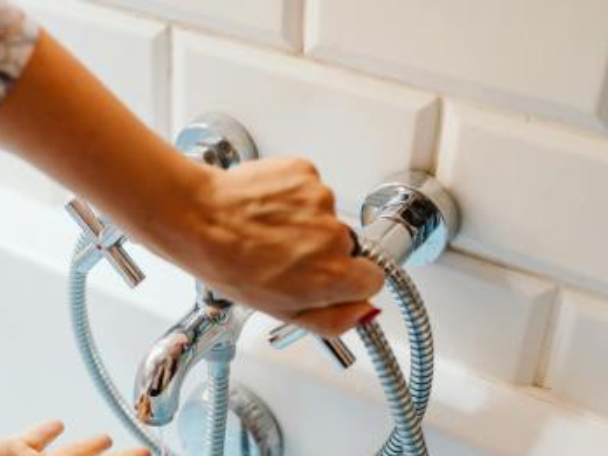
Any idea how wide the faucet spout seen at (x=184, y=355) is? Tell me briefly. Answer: The span of the faucet spout seen at (x=184, y=355) from edge to edge is 1.1 inches.
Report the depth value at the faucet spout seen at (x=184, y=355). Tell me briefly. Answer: The faucet spout seen at (x=184, y=355) is at a depth of 42.6 inches.
